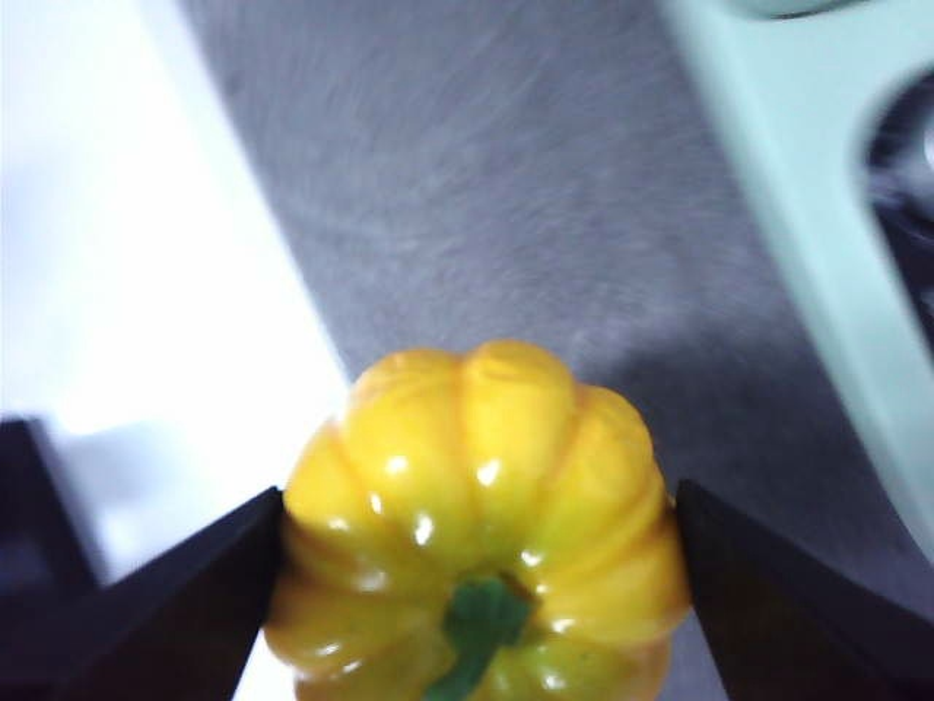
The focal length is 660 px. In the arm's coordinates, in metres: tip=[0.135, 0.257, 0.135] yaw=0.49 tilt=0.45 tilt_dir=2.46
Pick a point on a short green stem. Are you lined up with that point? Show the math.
Short green stem: pixel (480, 621)
Where the gripper would land: (483, 506)
Offset right in the image ≈ 0.004 m
Offset up in the image ≈ -0.012 m
Image right, in the arm's axes = (cos(yaw), sin(yaw)) = (cos(0.49), sin(0.49)) = (0.882, 0.471)
Image up, in the arm's axes = (-sin(yaw), cos(yaw)) = (-0.471, 0.882)
Move = offset right × image right + offset up × image up = 0.004 × (0.882, 0.471) + (-0.012) × (-0.471, 0.882) = (0.009, -0.009) m
Goal = tip + move = (0.135, 0.257) + (0.009, -0.009) = (0.144, 0.248) m
Distance to move = √(0.009² + (-0.009)²) = 0.013 m
Lined up (within 0.02 m)? 0.013 < 0.02, so yes
